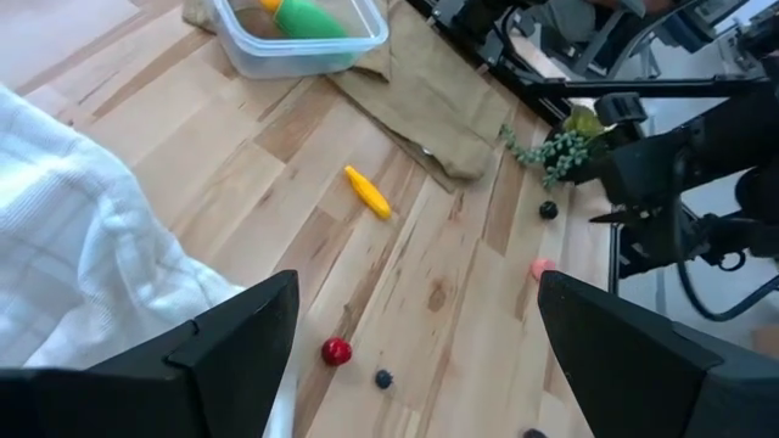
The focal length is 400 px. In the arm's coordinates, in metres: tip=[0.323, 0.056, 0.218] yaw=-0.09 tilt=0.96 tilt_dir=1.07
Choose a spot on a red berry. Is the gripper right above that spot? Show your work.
Red berry: pixel (336, 348)
Spot straight below the gripper: (252, 382)
Gap right in the image ≈ 0.057 m
Gap up in the image ≈ 0.027 m
Image right, in the arm's axes = (cos(yaw), sin(yaw)) = (cos(-0.09), sin(-0.09)) = (0.996, -0.090)
Image up, in the arm's axes = (-sin(yaw), cos(yaw)) = (0.090, 0.996)
Move = gap right * image right + gap up * image up = 0.057 * (0.996, -0.090) + 0.027 * (0.090, 0.996) = (0.059, 0.022) m
Goal = tip + move = (0.323, 0.056) + (0.059, 0.022) = (0.382, 0.078) m
Distance to move = sqrt(0.059^2 + 0.022^2) = 0.063 m
Lined up (within 0.02 m)? 0.063 >= 0.02, so no
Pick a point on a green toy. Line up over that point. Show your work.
Green toy: pixel (304, 22)
Spot straight below the gripper: (252, 382)
Gap right in the image ≈ -0.014 m, ignoring height (the point only appears right of the landing spot because of the viewpoint)
Gap up in the image ≈ 0.338 m
Image right, in the arm's axes = (cos(yaw), sin(yaw)) = (cos(-0.09), sin(-0.09)) = (0.996, -0.090)
Image up, in the arm's axes = (-sin(yaw), cos(yaw)) = (0.090, 0.996)
Move = gap right * image right + gap up * image up = -0.014 * (0.996, -0.090) + 0.338 * (0.090, 0.996) = (0.016, 0.338) m
Goal = tip + move = (0.323, 0.056) + (0.016, 0.338) = (0.339, 0.394) m
Distance to move = sqrt(0.016^2 + 0.338^2) = 0.338 m
Lined up to begin with (within 0.02 m)? 0.338 >= 0.02, so no
